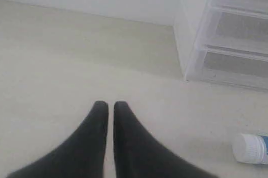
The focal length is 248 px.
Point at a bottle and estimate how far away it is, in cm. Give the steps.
Pixel: (255, 149)
Opposite edges: (253, 163), (255, 135)
Span in the image = sqrt((255 - 253)^2 + (163 - 135)^2) = 28 px
Physical span: about 3.6 cm
Distance from the camera = focal length * physical span / span in the image = 248 * 3.6 / 28 = 31.9 cm
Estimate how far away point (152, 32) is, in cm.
62.5
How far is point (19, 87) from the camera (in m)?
0.398
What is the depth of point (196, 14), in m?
0.425
